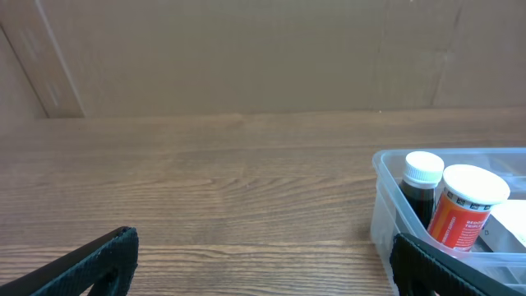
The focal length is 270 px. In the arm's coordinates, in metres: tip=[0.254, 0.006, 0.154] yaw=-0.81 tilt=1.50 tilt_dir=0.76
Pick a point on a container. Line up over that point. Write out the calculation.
Container: at (395, 219)
Spot straight below the gripper: below the image
Offset right in the image ≈ 0.112 m
Offset up in the image ≈ 0.102 m
Image right, in the arm's axes = (cos(yaw), sin(yaw)) = (cos(-0.81), sin(-0.81)) = (0.689, -0.724)
Image up, in the arm's axes = (-sin(yaw), cos(yaw)) = (0.724, 0.689)
Move = offset right × image right + offset up × image up = 0.112 × (0.689, -0.724) + 0.102 × (0.724, 0.689) = (0.151, -0.011) m
Target = tip + move = (0.254, 0.006) + (0.151, -0.011) = (0.405, -0.005) m
Length of the move = √(0.151² + (-0.011)²) = 0.151 m
Lined up before moving (within 0.02 m)? 0.151 ≥ 0.02, so no
